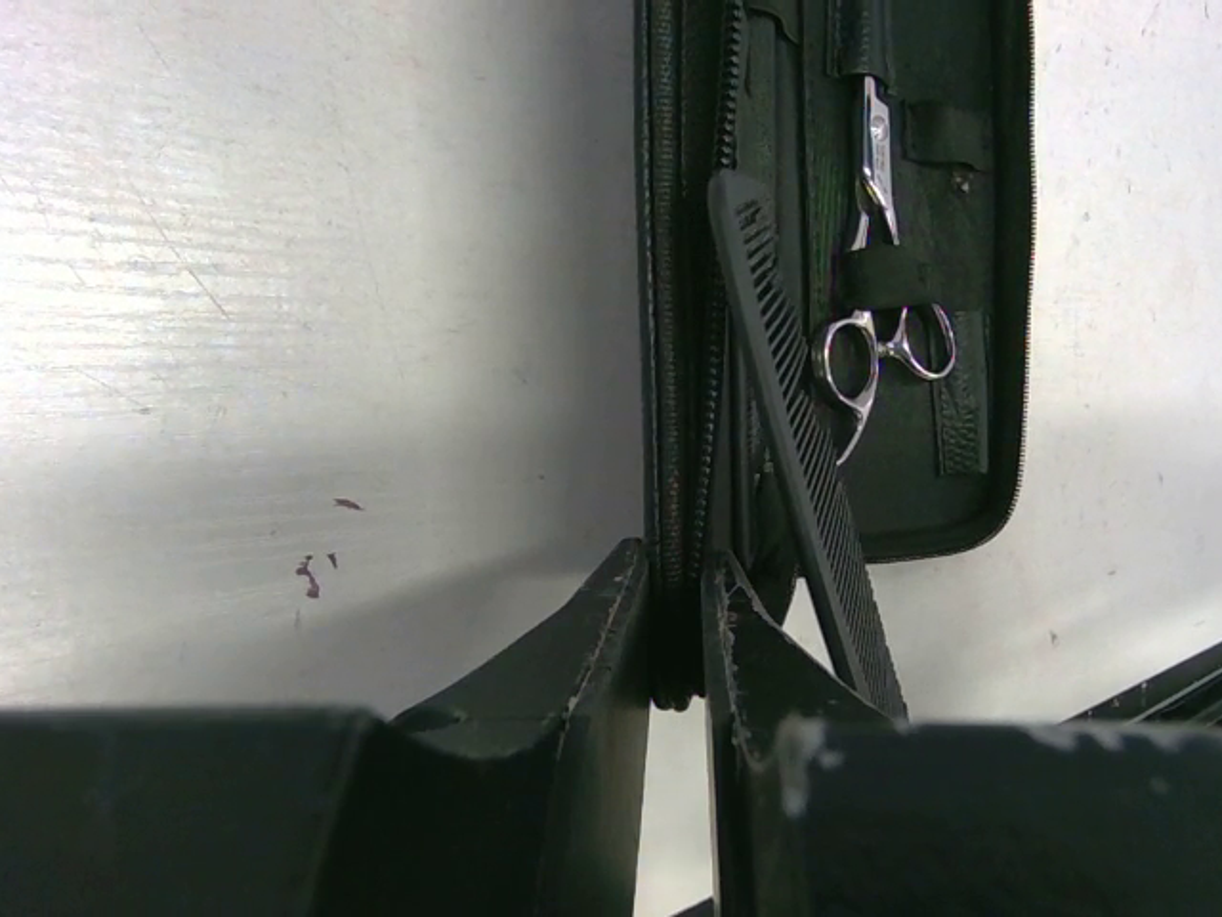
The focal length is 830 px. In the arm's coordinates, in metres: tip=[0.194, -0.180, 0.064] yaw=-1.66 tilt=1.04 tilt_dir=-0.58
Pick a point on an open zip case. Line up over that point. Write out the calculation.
Open zip case: pixel (969, 249)
Where the gripper would land: (536, 536)
Offset right in the picture ≈ 0.144 m
Offset up in the picture ≈ 0.085 m
Picture right, in the arm's axes = (cos(yaw), sin(yaw)) = (cos(-1.66), sin(-1.66)) = (-0.089, -0.996)
Picture up, in the arm's axes = (-sin(yaw), cos(yaw)) = (0.996, -0.089)
Move = offset right * picture right + offset up * picture up = 0.144 * (-0.089, -0.996) + 0.085 * (0.996, -0.089) = (0.072, -0.151) m
Target = tip + move = (0.194, -0.180) + (0.072, -0.151) = (0.266, -0.331) m
Distance to move = sqrt(0.072^2 + (-0.151)^2) = 0.167 m
Lined up before moving (within 0.02 m)? 0.167 >= 0.02, so no
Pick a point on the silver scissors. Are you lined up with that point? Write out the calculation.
Silver scissors: pixel (875, 191)
Where the gripper would land: (536, 536)
Offset right in the picture ≈ 0.095 m
Offset up in the picture ≈ 0.094 m
Picture right, in the arm's axes = (cos(yaw), sin(yaw)) = (cos(-1.66), sin(-1.66)) = (-0.089, -0.996)
Picture up, in the arm's axes = (-sin(yaw), cos(yaw)) = (0.996, -0.089)
Move = offset right * picture right + offset up * picture up = 0.095 * (-0.089, -0.996) + 0.094 * (0.996, -0.089) = (0.085, -0.103) m
Target = tip + move = (0.194, -0.180) + (0.085, -0.103) = (0.279, -0.283) m
Distance to move = sqrt(0.085^2 + (-0.103)^2) = 0.134 m
Lined up (within 0.02 m)? 0.134 >= 0.02, so no
